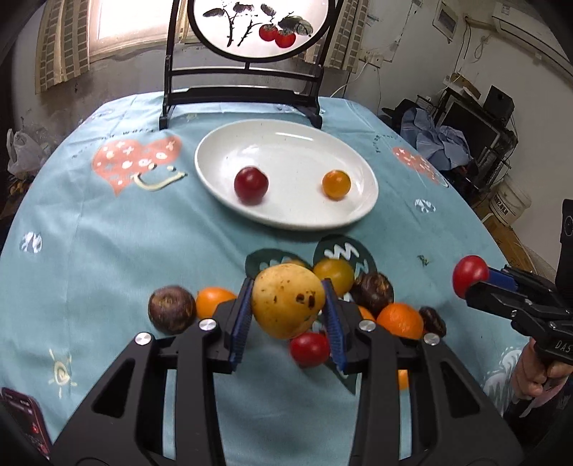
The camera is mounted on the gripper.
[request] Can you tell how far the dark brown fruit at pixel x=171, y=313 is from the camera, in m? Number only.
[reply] 0.141
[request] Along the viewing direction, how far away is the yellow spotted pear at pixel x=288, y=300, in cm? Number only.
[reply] 9.6
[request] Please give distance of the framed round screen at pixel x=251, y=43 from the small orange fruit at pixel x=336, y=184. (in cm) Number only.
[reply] 36.5
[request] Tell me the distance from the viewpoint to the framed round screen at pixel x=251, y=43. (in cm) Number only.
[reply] 34.0
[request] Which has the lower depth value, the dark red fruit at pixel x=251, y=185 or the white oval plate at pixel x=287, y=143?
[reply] dark red fruit
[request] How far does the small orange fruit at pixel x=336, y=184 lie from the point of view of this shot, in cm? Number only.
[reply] 27.3
